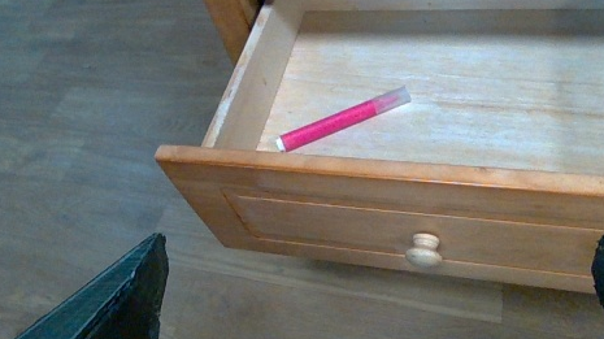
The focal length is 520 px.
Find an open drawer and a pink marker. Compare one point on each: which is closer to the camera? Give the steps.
Open drawer: pixel (431, 217), depth ≈ 33.8 cm
Pink marker: pixel (340, 121), depth ≈ 47.3 cm
Compare the depths: 33.8 < 47.3
Answer: open drawer
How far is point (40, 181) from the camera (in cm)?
92.7
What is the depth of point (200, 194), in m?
0.387
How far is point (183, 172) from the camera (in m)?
0.365
